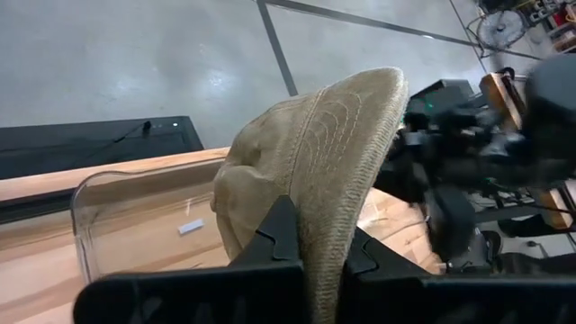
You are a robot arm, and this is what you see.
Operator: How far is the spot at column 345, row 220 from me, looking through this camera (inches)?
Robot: Its depth is about 2.8 in.
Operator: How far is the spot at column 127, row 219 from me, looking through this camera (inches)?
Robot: Its depth is about 13.8 in.
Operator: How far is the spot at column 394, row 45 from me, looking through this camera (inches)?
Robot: Its depth is about 112.2 in.
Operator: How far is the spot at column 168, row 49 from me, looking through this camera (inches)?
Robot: Its depth is about 56.4 in.
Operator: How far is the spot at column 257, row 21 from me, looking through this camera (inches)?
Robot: Its depth is about 73.6 in.
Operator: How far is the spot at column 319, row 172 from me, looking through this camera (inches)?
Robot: Its depth is about 3.6 in.
